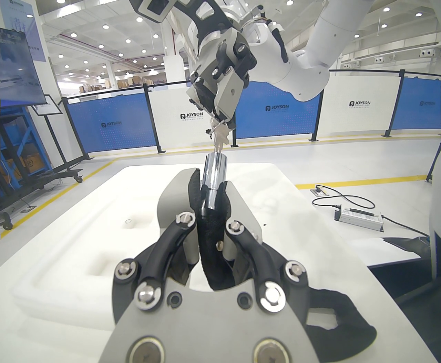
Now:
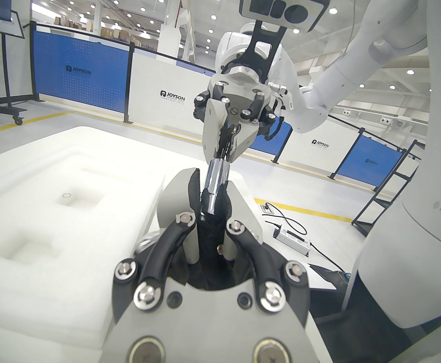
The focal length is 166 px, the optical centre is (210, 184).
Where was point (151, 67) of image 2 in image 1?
[166, 97]
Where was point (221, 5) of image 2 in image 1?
hidden
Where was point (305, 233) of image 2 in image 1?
[373, 206]
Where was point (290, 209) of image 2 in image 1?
[348, 185]
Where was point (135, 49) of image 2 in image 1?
[149, 88]
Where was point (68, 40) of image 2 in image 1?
[95, 102]
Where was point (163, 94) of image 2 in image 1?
[183, 116]
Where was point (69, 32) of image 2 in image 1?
[94, 95]
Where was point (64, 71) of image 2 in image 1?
[101, 128]
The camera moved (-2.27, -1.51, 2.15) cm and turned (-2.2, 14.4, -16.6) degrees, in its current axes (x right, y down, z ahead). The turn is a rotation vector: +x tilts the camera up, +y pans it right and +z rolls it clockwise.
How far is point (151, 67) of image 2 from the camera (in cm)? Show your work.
In image 1: (166, 97)
Lens distortion: too large to triangulate
Depth by eye ~ 248.9 cm
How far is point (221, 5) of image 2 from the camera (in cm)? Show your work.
In image 1: hidden, so can't triangulate
Depth by eye ~ 396.9 cm
